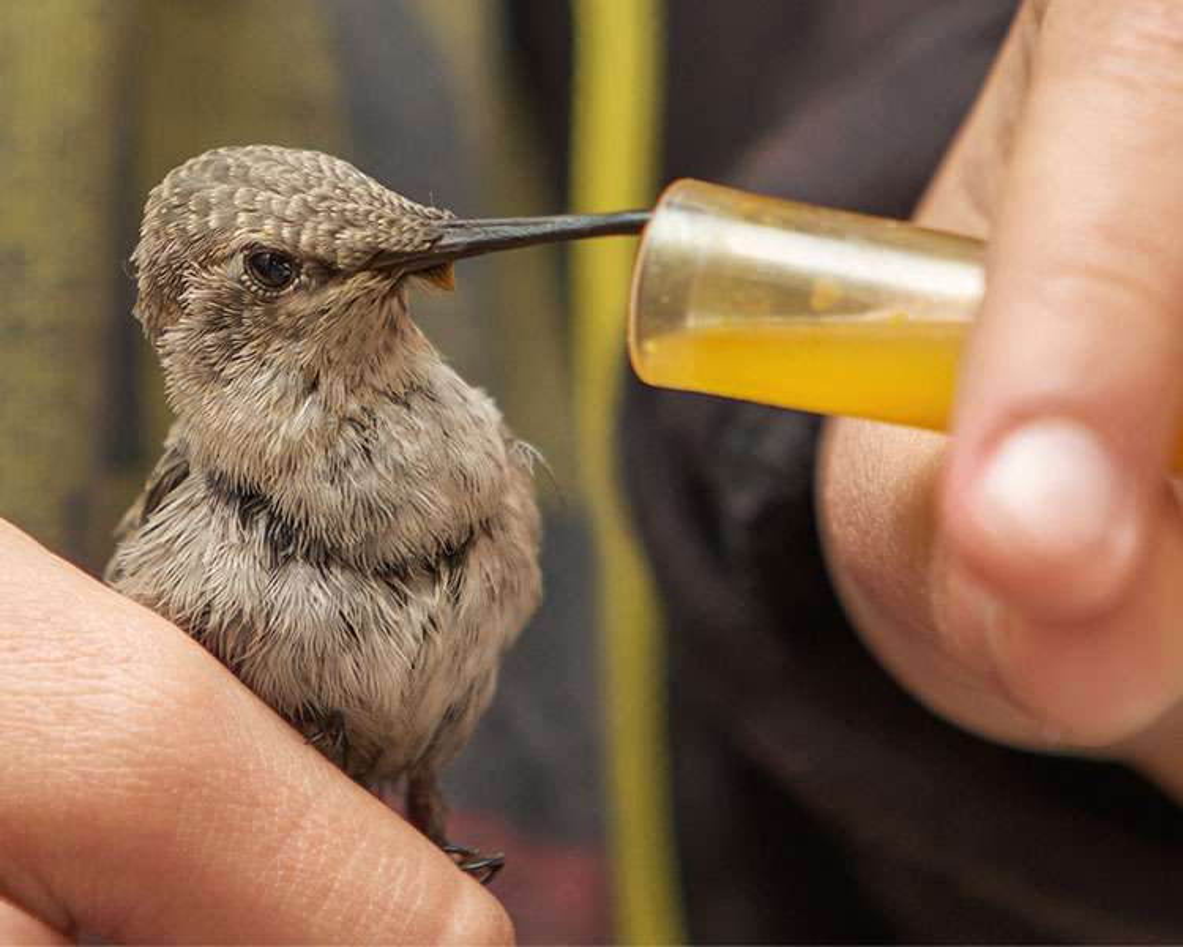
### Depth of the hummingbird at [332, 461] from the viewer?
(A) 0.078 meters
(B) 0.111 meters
(B) 0.111 meters

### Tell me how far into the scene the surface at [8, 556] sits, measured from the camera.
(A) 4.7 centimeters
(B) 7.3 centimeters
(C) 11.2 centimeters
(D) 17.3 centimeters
(C) 11.2 centimeters

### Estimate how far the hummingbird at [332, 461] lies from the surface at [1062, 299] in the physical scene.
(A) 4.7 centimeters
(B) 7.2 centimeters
(A) 4.7 centimeters

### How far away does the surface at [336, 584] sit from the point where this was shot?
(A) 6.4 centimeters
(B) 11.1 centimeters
(B) 11.1 centimeters

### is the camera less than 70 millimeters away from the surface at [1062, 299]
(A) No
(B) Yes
(A) No

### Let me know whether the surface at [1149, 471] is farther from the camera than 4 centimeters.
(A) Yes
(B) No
(A) Yes

